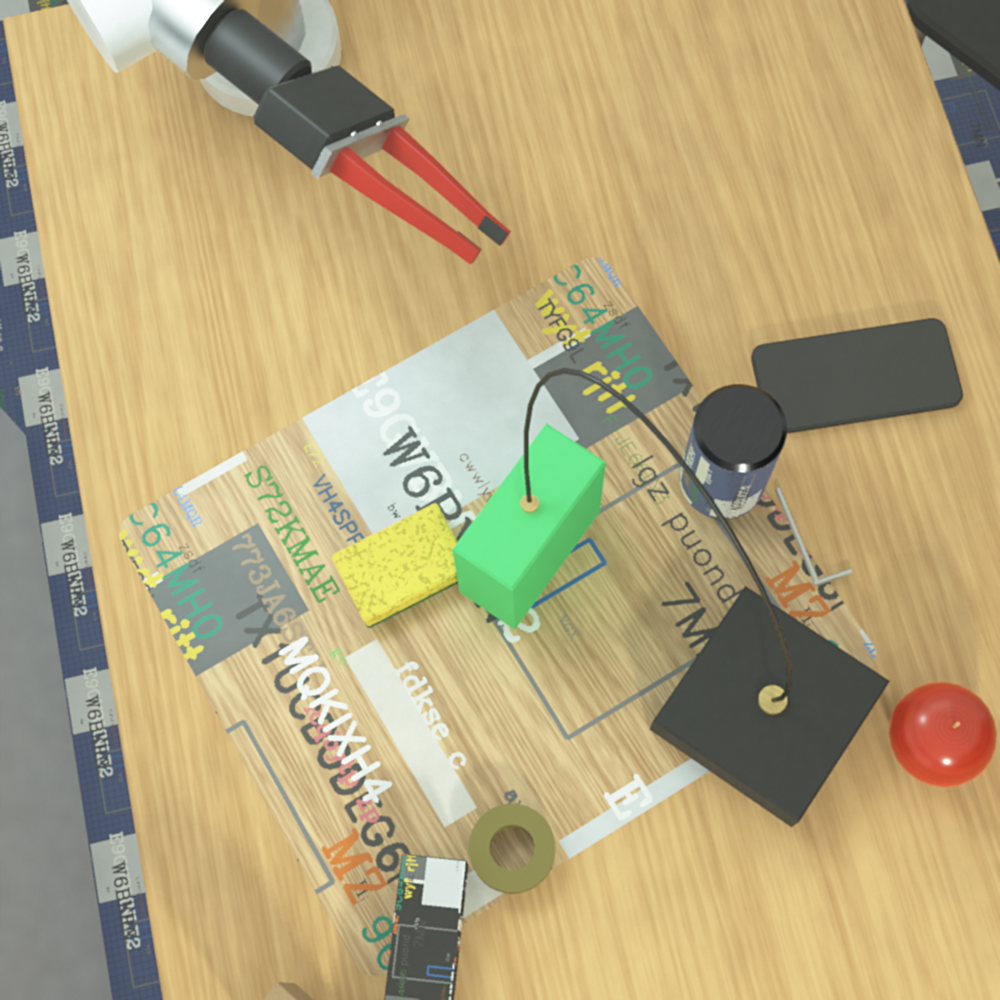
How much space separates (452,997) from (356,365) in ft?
1.603

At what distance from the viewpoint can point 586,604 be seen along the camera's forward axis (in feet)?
3.964

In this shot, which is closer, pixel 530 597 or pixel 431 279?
pixel 530 597

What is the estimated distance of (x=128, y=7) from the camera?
40.95 inches

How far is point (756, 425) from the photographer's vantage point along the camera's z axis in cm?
111.9

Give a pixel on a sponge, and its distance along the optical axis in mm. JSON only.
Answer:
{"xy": [399, 565], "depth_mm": 1193}

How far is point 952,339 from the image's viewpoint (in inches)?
49.90

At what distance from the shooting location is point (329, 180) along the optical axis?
4.338 feet

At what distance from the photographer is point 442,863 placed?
43.90 inches

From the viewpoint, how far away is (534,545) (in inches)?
43.17

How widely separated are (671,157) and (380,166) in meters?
0.241

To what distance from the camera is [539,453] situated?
1.117 m

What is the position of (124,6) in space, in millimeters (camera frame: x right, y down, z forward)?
(-244, -321, 1039)

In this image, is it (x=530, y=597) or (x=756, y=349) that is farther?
(x=756, y=349)

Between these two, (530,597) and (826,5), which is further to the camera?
(826,5)

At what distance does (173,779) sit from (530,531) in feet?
1.078

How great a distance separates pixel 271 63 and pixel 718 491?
432 mm

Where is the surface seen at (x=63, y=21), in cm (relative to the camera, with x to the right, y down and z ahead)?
(-37.6, -41.2, 137.4)
